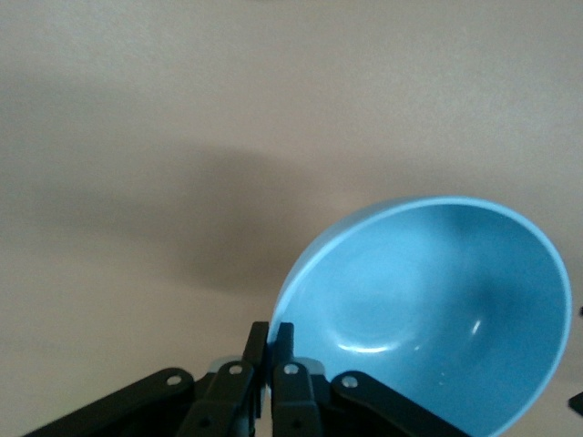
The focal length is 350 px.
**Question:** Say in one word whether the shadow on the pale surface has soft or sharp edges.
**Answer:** Soft

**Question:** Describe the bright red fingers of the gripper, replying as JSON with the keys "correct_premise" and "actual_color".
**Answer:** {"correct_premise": false, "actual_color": "black"}

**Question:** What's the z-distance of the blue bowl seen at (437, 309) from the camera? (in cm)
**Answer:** about 19.0 cm

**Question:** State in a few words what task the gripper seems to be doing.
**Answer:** Holding or moving a bowl

